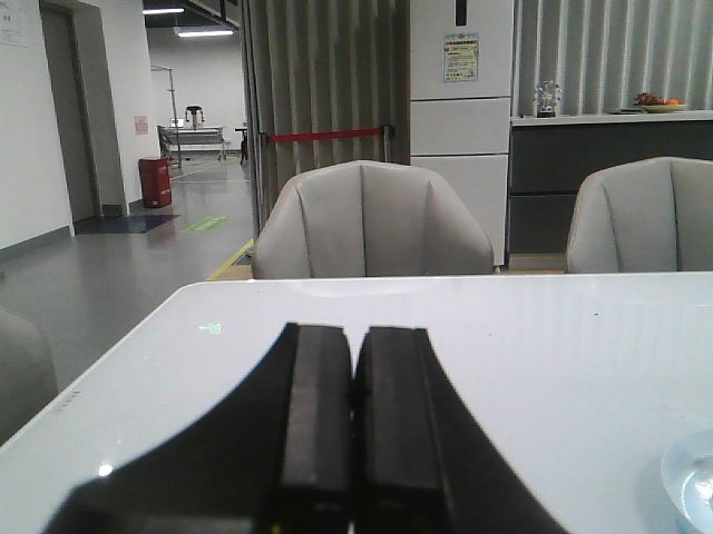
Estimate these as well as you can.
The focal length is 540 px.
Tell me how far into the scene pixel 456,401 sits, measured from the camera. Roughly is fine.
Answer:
9 centimeters, roughly.
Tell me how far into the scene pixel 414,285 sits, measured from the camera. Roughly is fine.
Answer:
89 centimeters, roughly.
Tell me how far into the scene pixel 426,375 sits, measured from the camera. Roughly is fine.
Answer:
10 centimeters, roughly.
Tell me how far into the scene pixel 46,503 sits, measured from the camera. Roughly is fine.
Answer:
41 centimeters, roughly.
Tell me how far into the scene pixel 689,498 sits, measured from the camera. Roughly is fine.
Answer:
39 centimeters, roughly.
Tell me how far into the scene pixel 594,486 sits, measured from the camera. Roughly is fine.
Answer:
40 centimeters, roughly.
